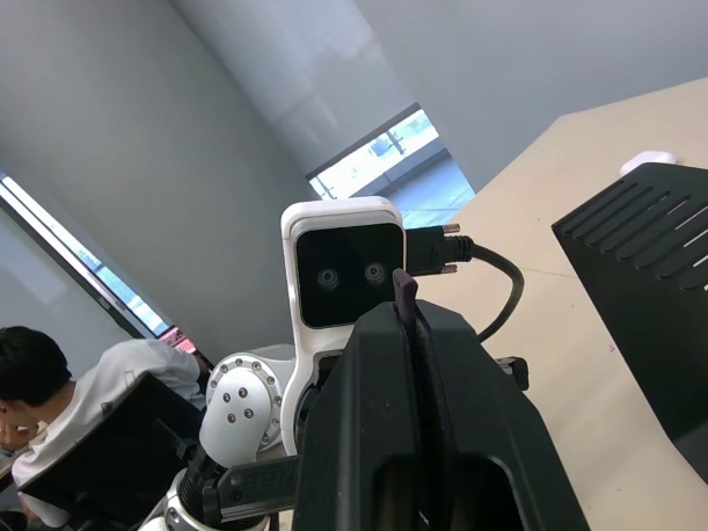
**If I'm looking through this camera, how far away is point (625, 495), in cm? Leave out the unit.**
27.1

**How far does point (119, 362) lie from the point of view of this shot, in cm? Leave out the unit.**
123.8

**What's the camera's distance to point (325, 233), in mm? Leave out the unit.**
168

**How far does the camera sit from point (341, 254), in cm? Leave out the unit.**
17.1

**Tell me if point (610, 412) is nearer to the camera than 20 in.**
Yes.

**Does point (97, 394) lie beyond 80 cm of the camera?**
Yes.

